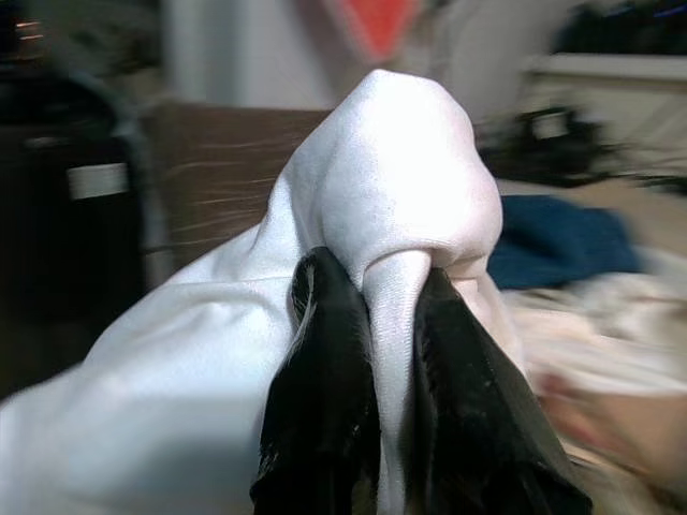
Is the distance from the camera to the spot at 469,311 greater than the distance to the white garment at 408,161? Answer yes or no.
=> no
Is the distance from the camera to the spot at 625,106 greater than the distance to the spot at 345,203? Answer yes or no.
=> yes
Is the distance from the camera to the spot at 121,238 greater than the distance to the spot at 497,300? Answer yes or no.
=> yes
